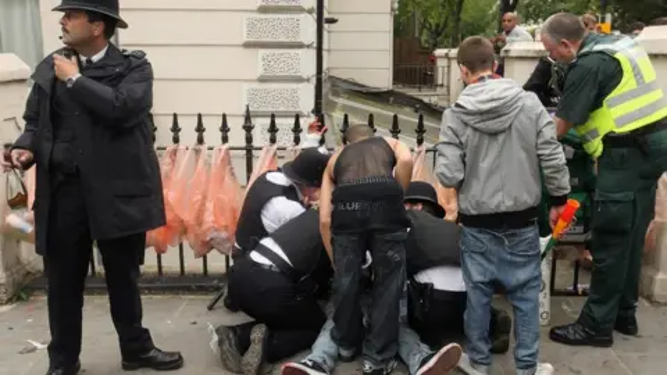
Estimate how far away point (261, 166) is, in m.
5.258
